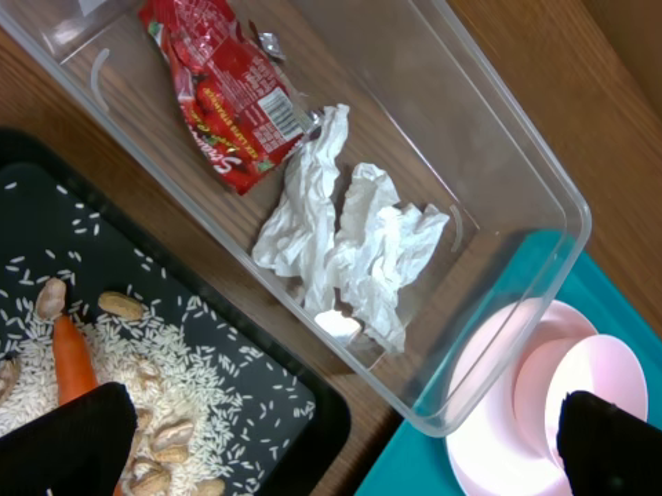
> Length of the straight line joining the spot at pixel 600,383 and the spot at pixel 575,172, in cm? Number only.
19.6
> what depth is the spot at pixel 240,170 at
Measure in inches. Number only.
10.8
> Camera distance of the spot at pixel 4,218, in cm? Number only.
26.1
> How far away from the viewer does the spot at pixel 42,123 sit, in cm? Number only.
27.0
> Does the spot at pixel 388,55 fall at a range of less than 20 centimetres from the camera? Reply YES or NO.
NO
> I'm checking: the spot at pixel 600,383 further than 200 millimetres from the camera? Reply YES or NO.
YES
